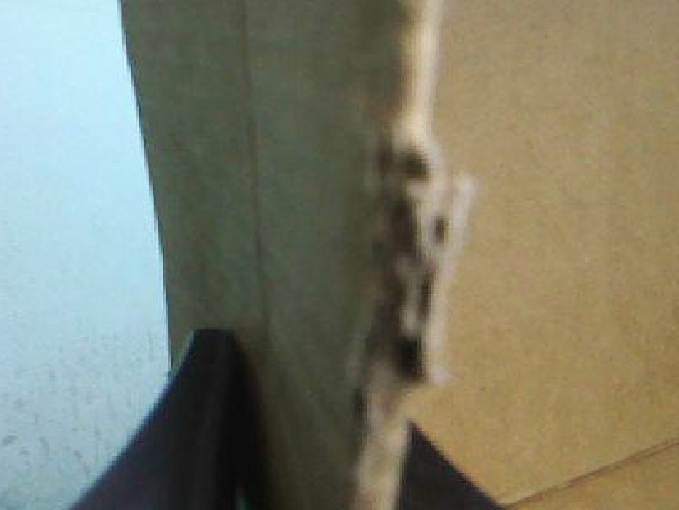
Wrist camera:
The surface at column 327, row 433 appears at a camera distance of 8.4 cm.
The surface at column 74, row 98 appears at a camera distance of 46.9 cm.
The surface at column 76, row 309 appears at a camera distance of 39.5 cm.
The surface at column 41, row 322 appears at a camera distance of 38.1 cm.
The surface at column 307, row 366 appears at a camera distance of 8.6 cm.
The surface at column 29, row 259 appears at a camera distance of 39.5 cm.
